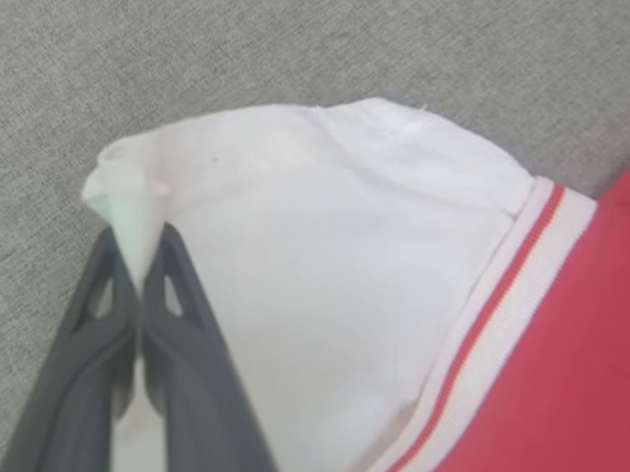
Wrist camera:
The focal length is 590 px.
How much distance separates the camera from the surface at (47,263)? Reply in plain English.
Depth: 16.7 centimetres.
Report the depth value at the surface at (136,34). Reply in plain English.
Somewhere near 19.3 centimetres.
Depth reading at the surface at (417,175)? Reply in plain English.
Around 19.5 centimetres.
